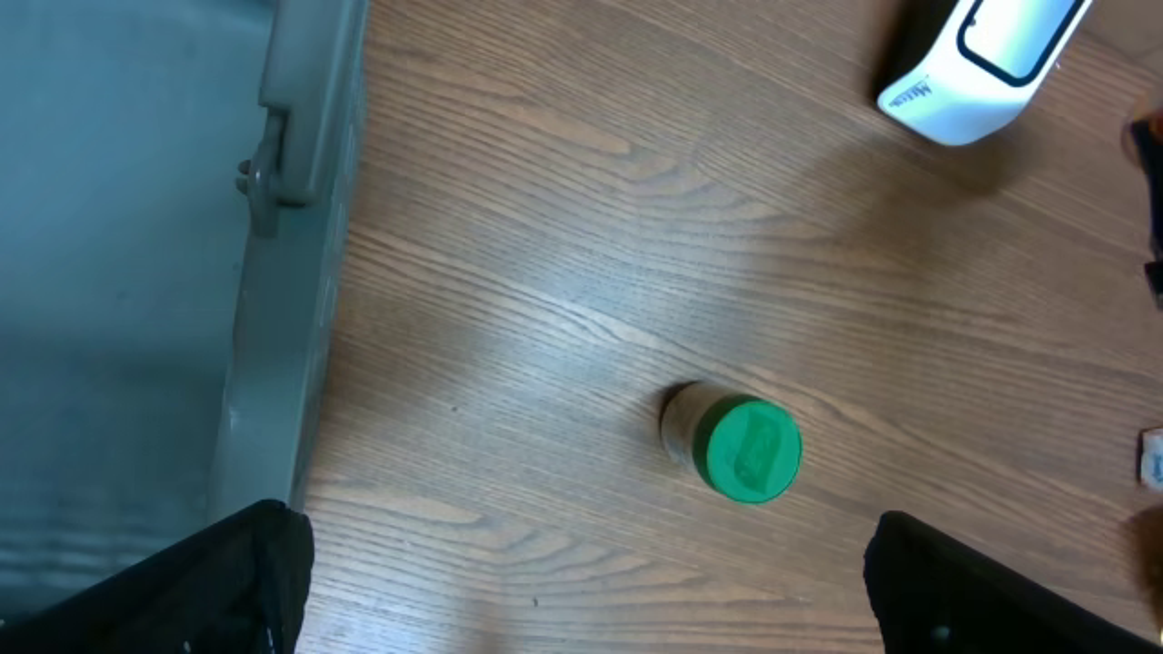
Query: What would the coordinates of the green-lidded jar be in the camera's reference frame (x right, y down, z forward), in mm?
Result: (91, 67, 361)
